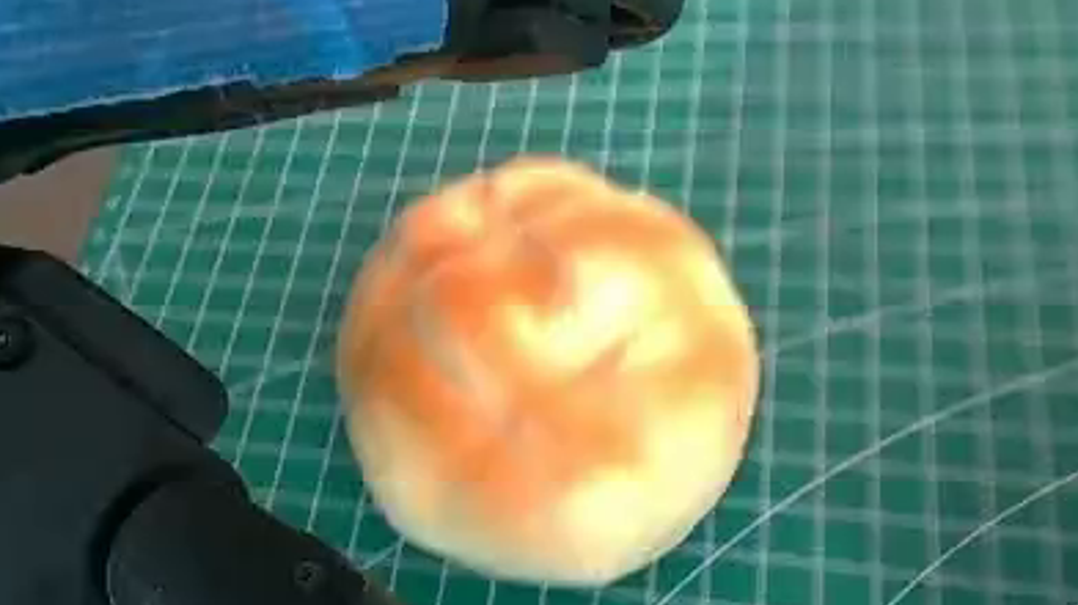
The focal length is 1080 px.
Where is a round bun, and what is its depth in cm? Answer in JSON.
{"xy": [551, 364], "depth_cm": 17.3}
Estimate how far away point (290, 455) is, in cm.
22.5
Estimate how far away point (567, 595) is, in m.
0.20
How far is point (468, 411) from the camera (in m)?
0.17
